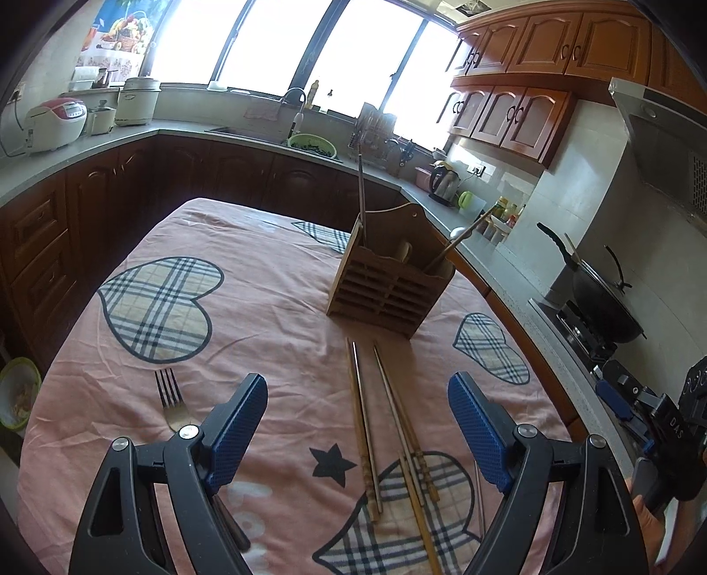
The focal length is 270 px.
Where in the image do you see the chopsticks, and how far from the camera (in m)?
[363, 424], 0.295 m

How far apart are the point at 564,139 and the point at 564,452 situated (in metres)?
1.482

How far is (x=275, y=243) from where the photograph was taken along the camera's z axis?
1.841ft

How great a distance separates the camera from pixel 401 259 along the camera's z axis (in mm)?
420

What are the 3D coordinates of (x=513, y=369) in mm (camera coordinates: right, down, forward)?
(317, 134, 483)

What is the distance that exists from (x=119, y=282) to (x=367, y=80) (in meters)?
2.446

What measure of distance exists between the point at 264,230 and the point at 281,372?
1.255 ft

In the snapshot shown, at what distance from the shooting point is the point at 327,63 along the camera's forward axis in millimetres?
1696

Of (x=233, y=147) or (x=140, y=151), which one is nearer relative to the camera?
(x=140, y=151)

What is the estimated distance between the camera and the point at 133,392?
0.210 m

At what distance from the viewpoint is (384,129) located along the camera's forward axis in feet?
6.273

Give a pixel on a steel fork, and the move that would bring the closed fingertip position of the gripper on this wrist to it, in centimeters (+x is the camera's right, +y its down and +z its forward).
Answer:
[172, 400], offset (-18.5, 6.6, 9.8)

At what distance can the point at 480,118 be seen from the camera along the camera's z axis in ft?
4.787

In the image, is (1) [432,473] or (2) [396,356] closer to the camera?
(1) [432,473]

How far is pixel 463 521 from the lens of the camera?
0.215 meters

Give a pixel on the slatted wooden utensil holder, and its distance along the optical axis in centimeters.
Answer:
(389, 283), 41.7 centimeters

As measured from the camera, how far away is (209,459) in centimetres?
6.4

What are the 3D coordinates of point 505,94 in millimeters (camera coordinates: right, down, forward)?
(967, -1333, 1221)

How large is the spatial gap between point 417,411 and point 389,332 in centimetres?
15.2

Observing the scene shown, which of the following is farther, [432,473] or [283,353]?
[283,353]
